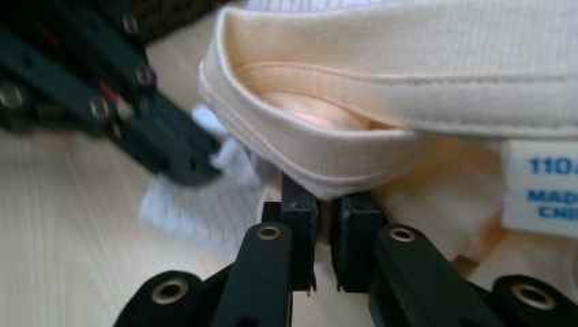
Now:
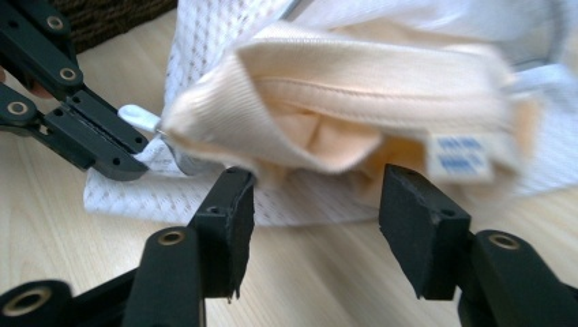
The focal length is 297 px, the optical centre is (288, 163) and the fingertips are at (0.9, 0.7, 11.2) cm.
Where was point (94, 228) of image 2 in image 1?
[144, 242]
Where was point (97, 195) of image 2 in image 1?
[156, 206]
